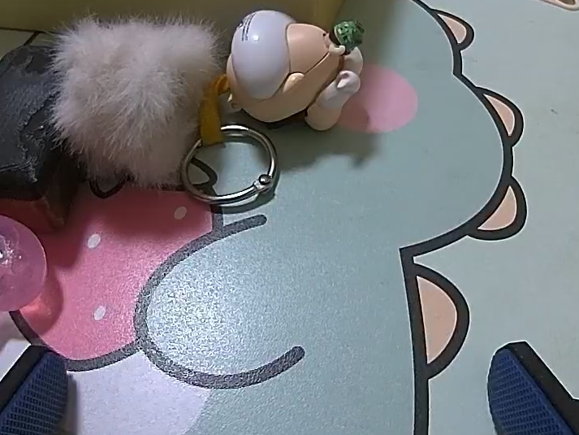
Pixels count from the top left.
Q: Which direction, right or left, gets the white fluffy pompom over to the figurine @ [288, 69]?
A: right
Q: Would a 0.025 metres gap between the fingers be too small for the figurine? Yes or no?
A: yes
